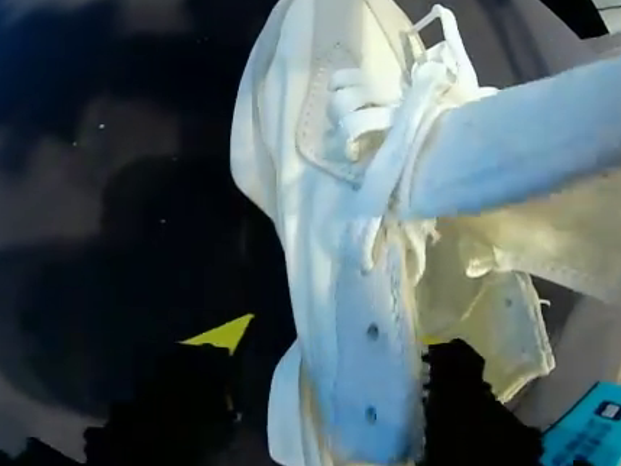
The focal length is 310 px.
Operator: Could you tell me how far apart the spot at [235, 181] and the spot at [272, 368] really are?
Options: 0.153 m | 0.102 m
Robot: 0.102 m
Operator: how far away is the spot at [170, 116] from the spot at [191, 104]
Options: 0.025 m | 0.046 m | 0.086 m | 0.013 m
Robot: 0.013 m
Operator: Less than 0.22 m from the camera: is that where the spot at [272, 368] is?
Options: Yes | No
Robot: Yes
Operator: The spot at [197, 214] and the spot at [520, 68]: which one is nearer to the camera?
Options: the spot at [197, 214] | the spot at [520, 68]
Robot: the spot at [197, 214]
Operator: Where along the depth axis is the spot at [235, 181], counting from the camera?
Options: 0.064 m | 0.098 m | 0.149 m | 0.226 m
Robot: 0.149 m
